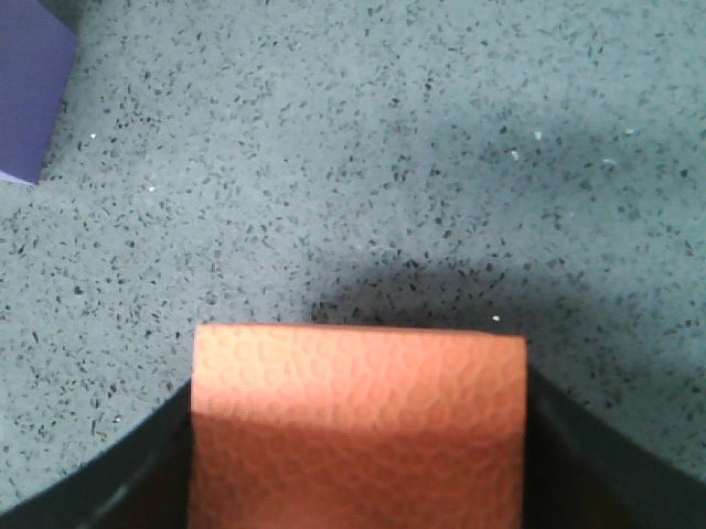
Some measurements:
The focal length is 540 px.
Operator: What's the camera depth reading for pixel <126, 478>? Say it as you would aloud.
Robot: three inches
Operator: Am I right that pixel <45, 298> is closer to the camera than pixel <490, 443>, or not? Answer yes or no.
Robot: no
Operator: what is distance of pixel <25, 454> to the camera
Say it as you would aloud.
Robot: seven inches
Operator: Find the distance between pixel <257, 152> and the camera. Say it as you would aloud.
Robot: seven inches
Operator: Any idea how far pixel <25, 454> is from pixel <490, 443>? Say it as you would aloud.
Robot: seven inches
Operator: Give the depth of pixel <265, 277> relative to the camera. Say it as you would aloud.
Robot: seven inches
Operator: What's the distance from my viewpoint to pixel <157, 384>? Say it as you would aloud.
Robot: seven inches
